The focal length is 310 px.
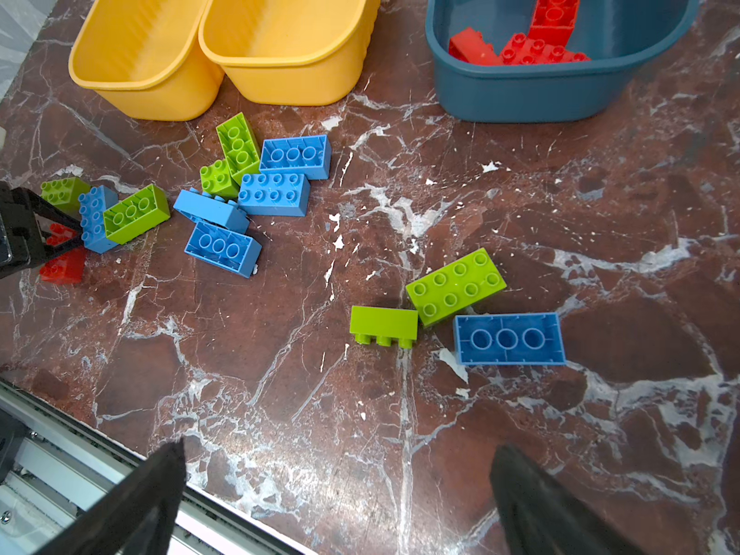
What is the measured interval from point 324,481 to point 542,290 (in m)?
0.212

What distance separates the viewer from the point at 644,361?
23.1cm

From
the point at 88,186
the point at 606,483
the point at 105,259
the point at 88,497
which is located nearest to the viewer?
the point at 606,483

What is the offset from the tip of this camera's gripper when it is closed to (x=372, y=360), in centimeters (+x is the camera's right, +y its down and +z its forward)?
(1.2, 1.1, 15.9)

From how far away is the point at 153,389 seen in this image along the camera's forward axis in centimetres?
26.8

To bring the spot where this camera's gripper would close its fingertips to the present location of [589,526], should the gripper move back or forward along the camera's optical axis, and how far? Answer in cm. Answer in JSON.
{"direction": "back", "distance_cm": 2.7}

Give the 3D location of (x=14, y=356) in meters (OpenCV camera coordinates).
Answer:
(-0.392, 0.082, 0.299)

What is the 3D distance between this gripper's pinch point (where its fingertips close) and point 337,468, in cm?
16.5

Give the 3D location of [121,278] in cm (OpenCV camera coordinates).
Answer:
(-26.6, 0.1, 30.5)

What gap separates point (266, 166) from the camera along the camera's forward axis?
293 millimetres

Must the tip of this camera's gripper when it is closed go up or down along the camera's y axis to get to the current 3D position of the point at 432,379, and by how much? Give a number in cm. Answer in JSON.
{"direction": "down", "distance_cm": 2.1}

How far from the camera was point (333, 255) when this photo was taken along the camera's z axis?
0.279 m

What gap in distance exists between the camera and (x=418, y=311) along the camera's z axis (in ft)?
0.781

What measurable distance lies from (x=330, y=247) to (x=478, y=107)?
163 millimetres

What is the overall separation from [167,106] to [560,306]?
41.3cm

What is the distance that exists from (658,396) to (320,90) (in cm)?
34.2

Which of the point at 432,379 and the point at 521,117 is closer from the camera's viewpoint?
the point at 432,379

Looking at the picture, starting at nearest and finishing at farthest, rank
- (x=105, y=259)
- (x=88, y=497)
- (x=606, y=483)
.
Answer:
1. (x=606, y=483)
2. (x=88, y=497)
3. (x=105, y=259)

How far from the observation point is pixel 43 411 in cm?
28.1

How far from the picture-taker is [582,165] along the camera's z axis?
0.272m

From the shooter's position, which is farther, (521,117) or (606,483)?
(521,117)

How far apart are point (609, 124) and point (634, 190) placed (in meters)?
0.057

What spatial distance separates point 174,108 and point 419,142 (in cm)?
26.5

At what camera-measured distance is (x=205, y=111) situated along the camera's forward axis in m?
0.346

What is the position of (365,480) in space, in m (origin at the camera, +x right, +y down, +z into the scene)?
(-0.004, 0.140, 0.230)

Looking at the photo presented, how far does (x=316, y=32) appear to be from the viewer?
1.135 feet

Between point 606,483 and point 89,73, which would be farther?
point 89,73
